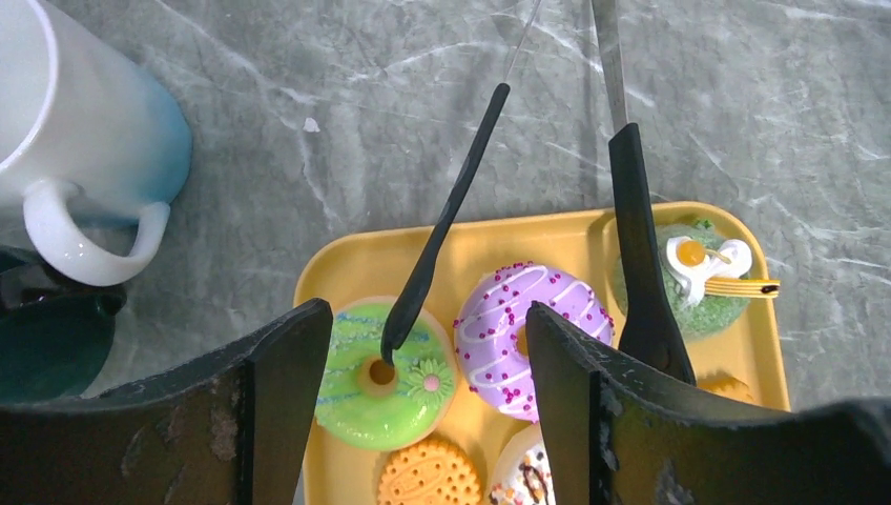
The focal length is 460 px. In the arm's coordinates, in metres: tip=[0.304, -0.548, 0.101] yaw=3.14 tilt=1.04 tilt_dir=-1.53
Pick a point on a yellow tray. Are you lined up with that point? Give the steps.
Yellow tray: at (360, 268)
Where the gripper would land, going straight down: (443, 314)
Error right in the picture ~ -0.042 m
Error up in the picture ~ 0.023 m
Picture right, in the arm's axes = (cos(yaw), sin(yaw)) = (cos(3.14), sin(3.14)) = (-1.000, 0.002)
Picture up, in the arm's axes = (-sin(yaw), cos(yaw)) = (-0.002, -1.000)
Move = error right * picture right + error up * picture up = -0.042 * (-1.000, 0.002) + 0.023 * (-0.002, -1.000) = (0.042, -0.023) m
Goal = tip + move = (0.304, -0.548) + (0.042, -0.023) = (0.346, -0.571) m
Length of the move = sqrt(0.042**2 + (-0.023)**2) = 0.048 m
Lined up (within 0.02 m)? 0.048 >= 0.02, so no
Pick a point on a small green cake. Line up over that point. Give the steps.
Small green cake: at (703, 320)
Where the gripper would land, going straight down: (443, 314)
Error right in the picture ~ 0.112 m
Error up in the picture ~ -0.003 m
Picture right, in the arm's axes = (cos(yaw), sin(yaw)) = (cos(3.14), sin(3.14)) = (-1.000, 0.002)
Picture up, in the arm's axes = (-sin(yaw), cos(yaw)) = (-0.002, -1.000)
Move = error right * picture right + error up * picture up = 0.112 * (-1.000, 0.002) + (-0.003) * (-0.002, -1.000) = (-0.112, 0.003) m
Goal = tip + move = (0.304, -0.548) + (-0.112, 0.003) = (0.192, -0.545) m
Length of the move = sqrt((-0.112)**2 + 0.003**2) = 0.112 m
Lined up before moving (within 0.02 m)? 0.112 >= 0.02, so no
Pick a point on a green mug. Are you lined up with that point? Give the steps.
Green mug: at (63, 330)
Where the gripper would land, going straight down: (443, 314)
Error right in the picture ~ -0.168 m
Error up in the picture ~ -0.008 m
Picture right, in the arm's axes = (cos(yaw), sin(yaw)) = (cos(3.14), sin(3.14)) = (-1.000, 0.002)
Picture up, in the arm's axes = (-sin(yaw), cos(yaw)) = (-0.002, -1.000)
Move = error right * picture right + error up * picture up = -0.168 * (-1.000, 0.002) + (-0.008) * (-0.002, -1.000) = (0.168, 0.008) m
Goal = tip + move = (0.304, -0.548) + (0.168, 0.008) = (0.472, -0.540) m
Length of the move = sqrt(0.168**2 + 0.008**2) = 0.168 m
Lined up (within 0.02 m)? 0.168 >= 0.02, so no
